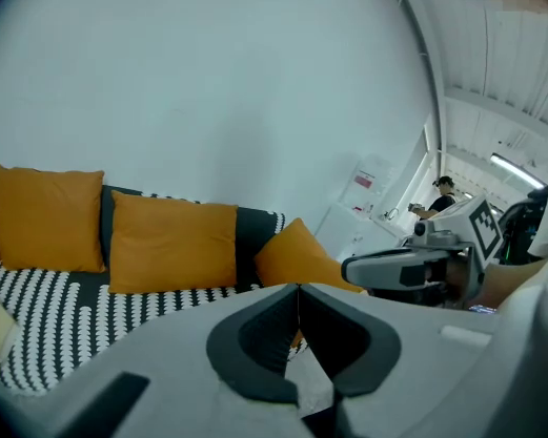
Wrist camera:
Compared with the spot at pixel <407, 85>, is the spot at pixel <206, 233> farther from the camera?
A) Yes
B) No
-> B
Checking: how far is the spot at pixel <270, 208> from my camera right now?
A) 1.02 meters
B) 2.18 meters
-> A
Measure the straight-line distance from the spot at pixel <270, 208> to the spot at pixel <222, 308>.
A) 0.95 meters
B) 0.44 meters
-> A
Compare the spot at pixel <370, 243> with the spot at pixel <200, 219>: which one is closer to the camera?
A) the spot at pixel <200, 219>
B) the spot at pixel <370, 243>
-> A
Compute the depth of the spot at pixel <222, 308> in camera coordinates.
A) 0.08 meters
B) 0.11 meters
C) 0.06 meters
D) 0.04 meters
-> A
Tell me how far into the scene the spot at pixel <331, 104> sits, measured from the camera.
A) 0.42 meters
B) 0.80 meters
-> B
